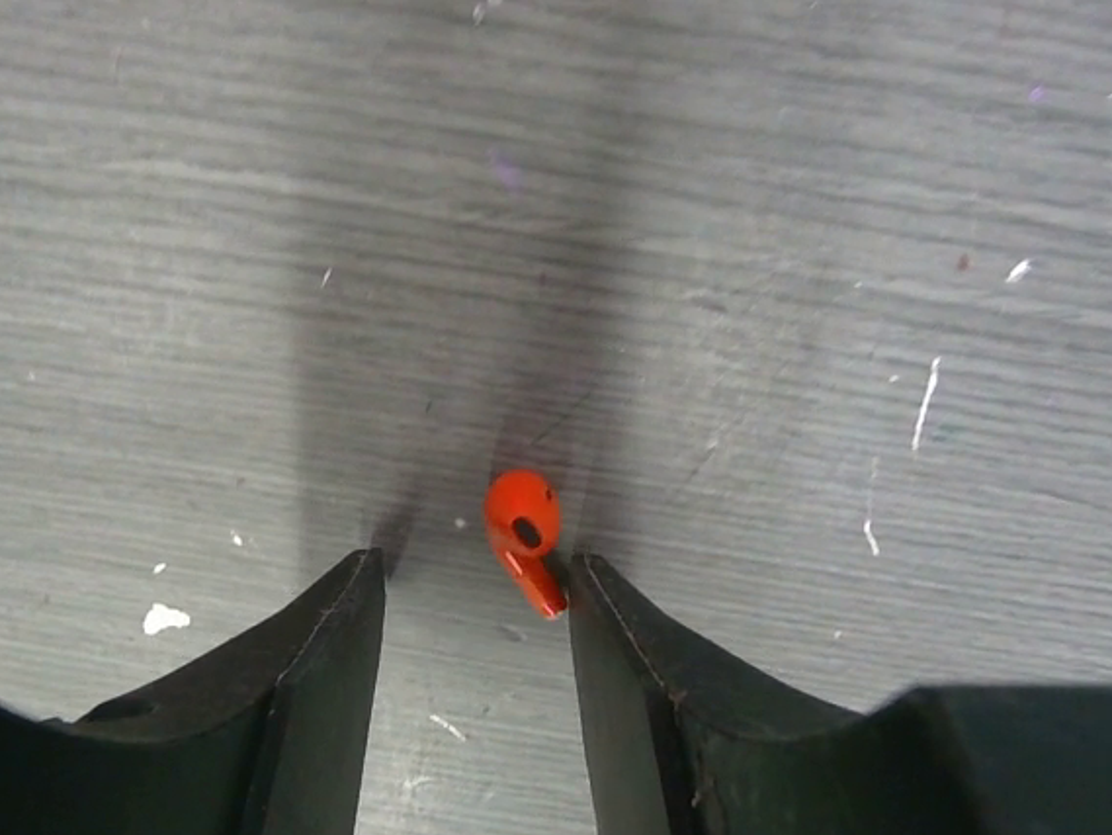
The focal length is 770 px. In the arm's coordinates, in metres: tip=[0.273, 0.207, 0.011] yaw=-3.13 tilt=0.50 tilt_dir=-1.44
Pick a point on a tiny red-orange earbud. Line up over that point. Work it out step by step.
Tiny red-orange earbud: at (524, 527)
Spot straight below the gripper: (475, 565)
Error right in the image: about 0.009 m
Error up in the image: about 0.010 m
Image right, in the arm's axes = (cos(yaw), sin(yaw)) = (cos(-3.13), sin(-3.13)) = (-1.000, -0.012)
Image up, in the arm's axes = (-sin(yaw), cos(yaw)) = (0.012, -1.000)
Move = error right * image right + error up * image up = 0.009 * (-1.000, -0.012) + 0.010 * (0.012, -1.000) = (-0.009, -0.010) m
New position = tip + move = (0.273, 0.207) + (-0.009, -0.010) = (0.264, 0.197) m
Length of the move = sqrt((-0.009)^2 + (-0.010)^2) = 0.013 m
Lined up before the move (within 0.02 m)? 0.013 < 0.02, so yes
